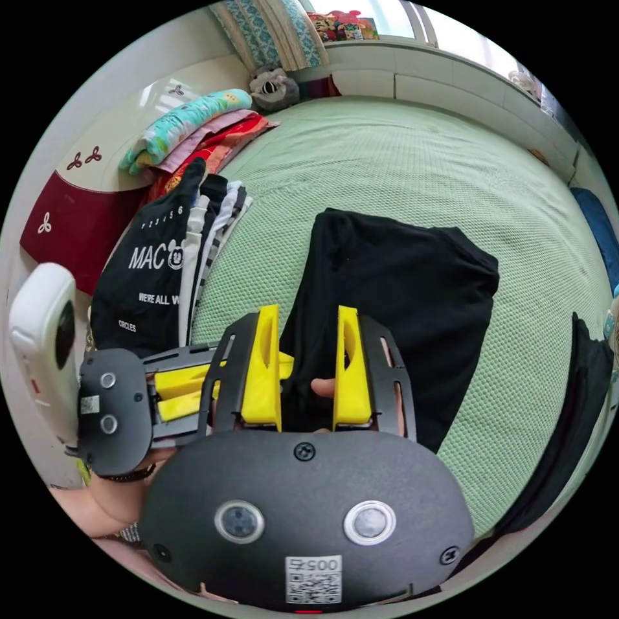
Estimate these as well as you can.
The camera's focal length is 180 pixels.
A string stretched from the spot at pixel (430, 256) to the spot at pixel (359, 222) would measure twelve centimetres.
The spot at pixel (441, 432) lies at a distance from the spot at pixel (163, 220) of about fifty-seven centimetres.
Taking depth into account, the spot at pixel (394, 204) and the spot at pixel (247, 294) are thirty-two centimetres apart.
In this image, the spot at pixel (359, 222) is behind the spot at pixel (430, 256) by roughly four centimetres.
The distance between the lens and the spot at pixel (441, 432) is sixteen centimetres.
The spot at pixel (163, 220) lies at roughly twenty-six centimetres from the camera.
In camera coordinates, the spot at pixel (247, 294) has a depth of thirty centimetres.
